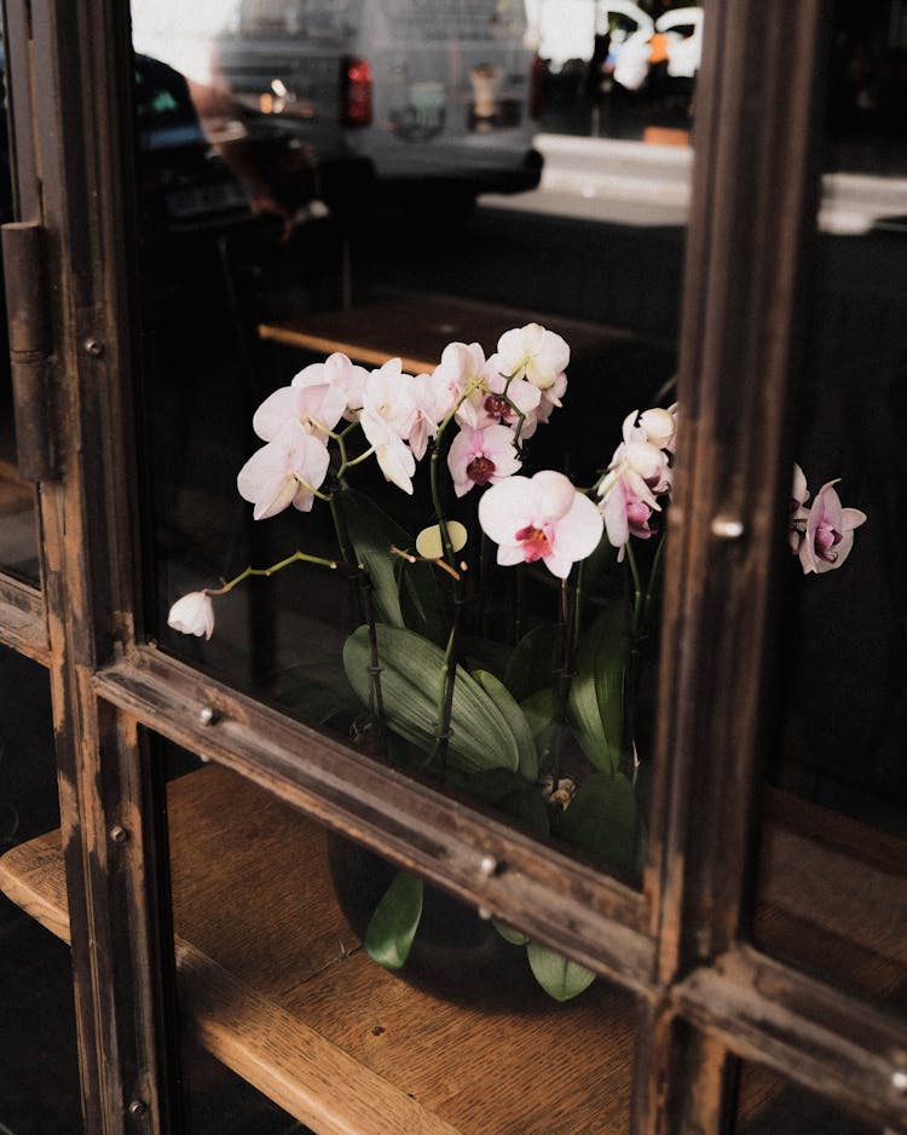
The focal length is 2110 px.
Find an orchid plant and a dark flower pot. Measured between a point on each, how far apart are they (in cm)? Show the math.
Orchid plant: at (489, 594), depth ≈ 166.7 cm
Dark flower pot: at (439, 939), depth ≈ 151.5 cm
Gap in the image plane ≈ 24.9 cm
Depth gap = 166.7 - 151.5 = 15.2 cm
Total distance = sqrt(gap in the image plane^2 + depth gap^2) = sqrt(24.9^2 + 15.2^2) = 29.2 cm
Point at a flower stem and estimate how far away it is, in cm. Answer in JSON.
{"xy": [364, 605], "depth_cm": 167.4}
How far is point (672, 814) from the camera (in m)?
1.25
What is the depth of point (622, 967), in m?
1.29
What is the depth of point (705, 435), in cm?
120.0
